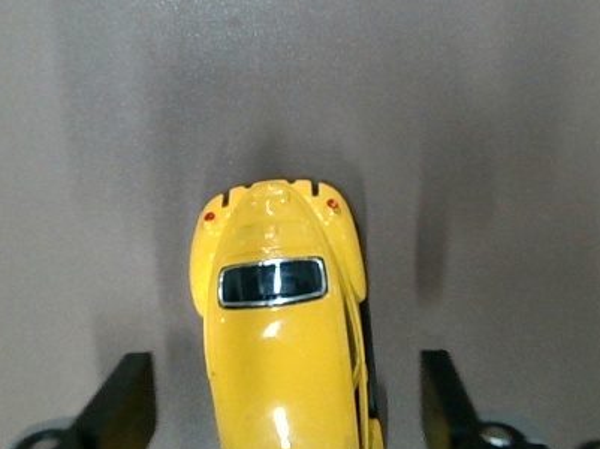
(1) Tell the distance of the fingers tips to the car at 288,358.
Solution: About 2.4 centimetres.
